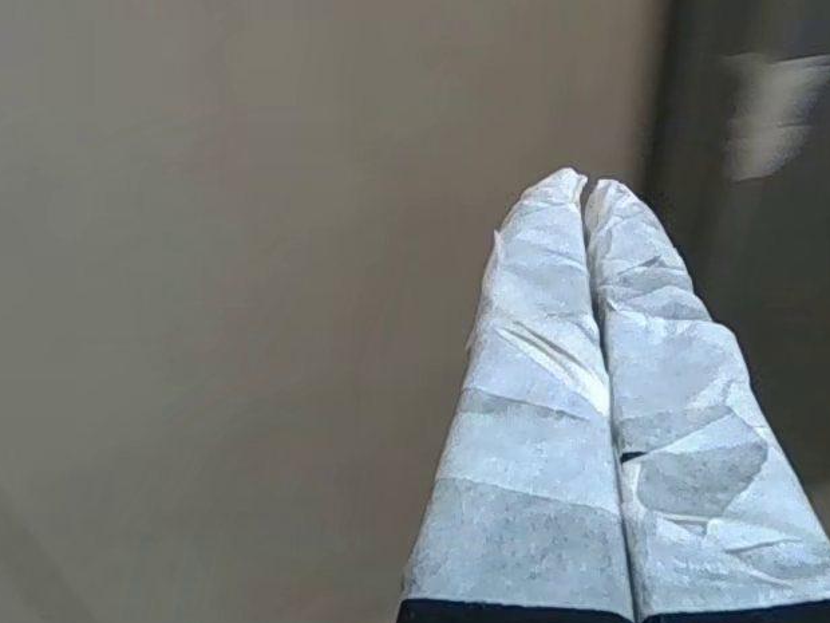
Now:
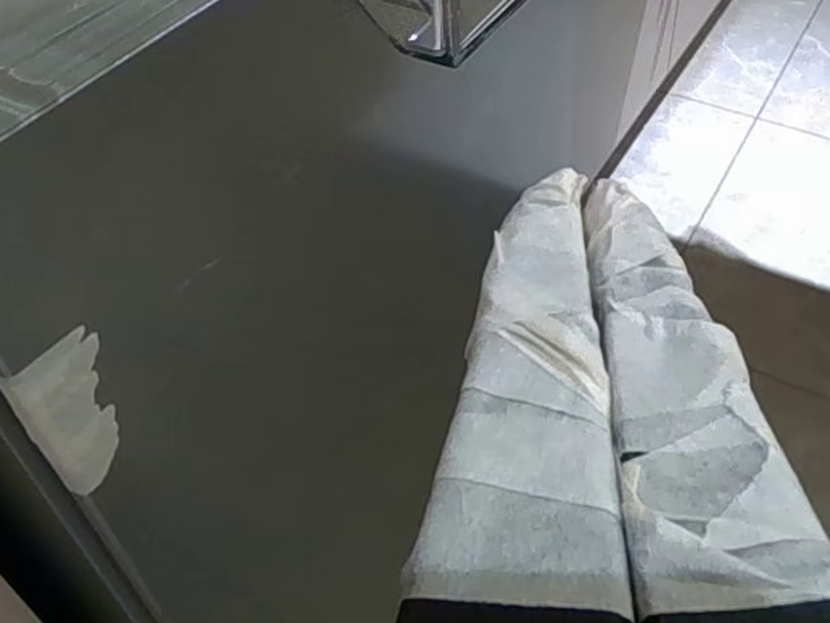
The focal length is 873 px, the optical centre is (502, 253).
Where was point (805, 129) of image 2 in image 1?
out of view
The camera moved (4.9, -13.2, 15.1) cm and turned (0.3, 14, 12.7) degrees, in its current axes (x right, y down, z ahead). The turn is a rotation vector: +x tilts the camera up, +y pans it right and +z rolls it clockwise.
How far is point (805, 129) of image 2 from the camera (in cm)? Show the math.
Match in image 1: out of view, so can't triangulate
Depth ≈ 164.7 cm
